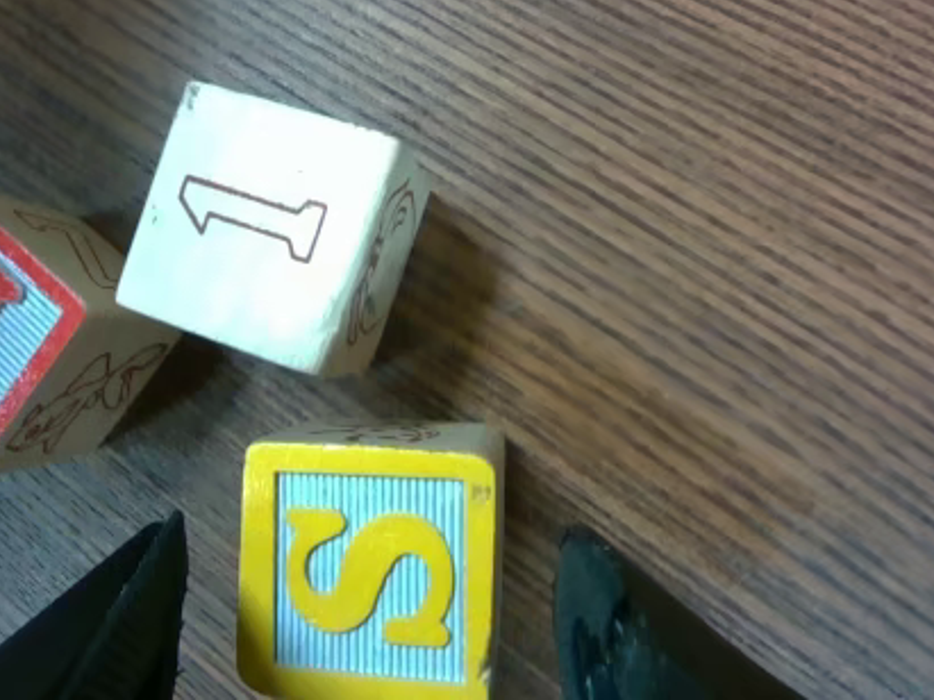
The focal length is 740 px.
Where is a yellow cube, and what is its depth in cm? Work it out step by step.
Position in the image: (373, 496)
Edges: (242, 561), (498, 561)
Size in pixels = 498 - 242 = 256 px
Physical size: about 3.0 cm
Depth = focal length * physical size / size in pixels = 740 * 3.0 / 256 = 8.7 cm
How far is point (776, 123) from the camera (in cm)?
10.6
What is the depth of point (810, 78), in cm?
10.5
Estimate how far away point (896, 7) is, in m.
0.104
